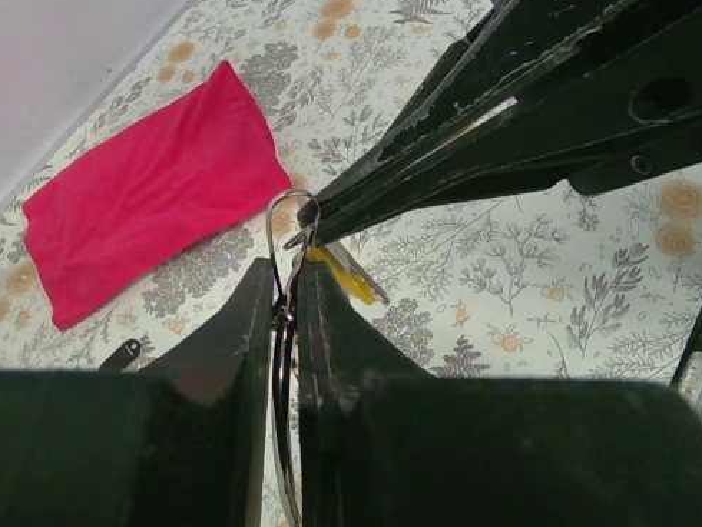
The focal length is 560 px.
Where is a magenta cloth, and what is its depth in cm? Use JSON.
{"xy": [195, 168], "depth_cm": 61.8}
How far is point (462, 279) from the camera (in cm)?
48.4
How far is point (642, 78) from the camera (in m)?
0.103
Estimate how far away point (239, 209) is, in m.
0.579
